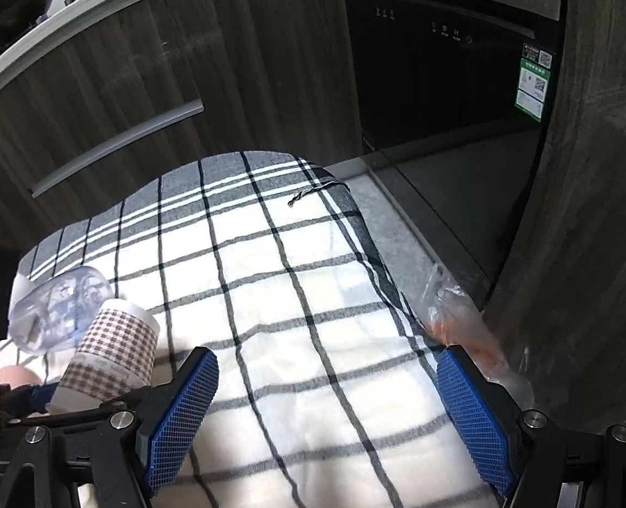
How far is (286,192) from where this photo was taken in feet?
1.166

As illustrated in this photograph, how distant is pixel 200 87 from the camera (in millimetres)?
738

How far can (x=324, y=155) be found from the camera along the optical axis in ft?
3.261

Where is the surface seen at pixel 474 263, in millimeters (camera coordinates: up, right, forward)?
(-18, 307, 590)

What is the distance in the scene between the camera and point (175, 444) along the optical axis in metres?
0.079

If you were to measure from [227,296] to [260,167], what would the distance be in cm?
18.2

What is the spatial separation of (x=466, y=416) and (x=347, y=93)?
921mm

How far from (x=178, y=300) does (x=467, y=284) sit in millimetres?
571

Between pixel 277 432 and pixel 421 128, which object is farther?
pixel 421 128

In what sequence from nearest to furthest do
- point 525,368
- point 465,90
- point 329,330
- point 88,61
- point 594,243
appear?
point 329,330 → point 594,243 → point 465,90 → point 525,368 → point 88,61

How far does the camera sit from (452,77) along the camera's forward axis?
427mm

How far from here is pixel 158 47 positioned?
0.625 meters

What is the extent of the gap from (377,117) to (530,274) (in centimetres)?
55.0

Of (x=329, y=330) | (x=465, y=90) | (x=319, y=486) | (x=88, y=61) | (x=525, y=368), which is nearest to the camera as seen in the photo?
(x=319, y=486)

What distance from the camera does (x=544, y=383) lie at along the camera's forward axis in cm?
44.2

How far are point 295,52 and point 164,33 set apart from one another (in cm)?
33.4

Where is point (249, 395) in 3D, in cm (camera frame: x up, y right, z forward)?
(-9.8, -4.5, 21.7)

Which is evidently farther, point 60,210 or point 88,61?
point 60,210

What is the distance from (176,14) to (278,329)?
0.752 metres

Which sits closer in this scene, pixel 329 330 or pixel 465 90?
pixel 329 330

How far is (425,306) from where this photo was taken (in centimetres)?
70.1

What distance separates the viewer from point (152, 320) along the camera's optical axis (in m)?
0.226

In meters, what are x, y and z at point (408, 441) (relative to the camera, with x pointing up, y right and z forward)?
(-0.115, 0.058, 0.178)
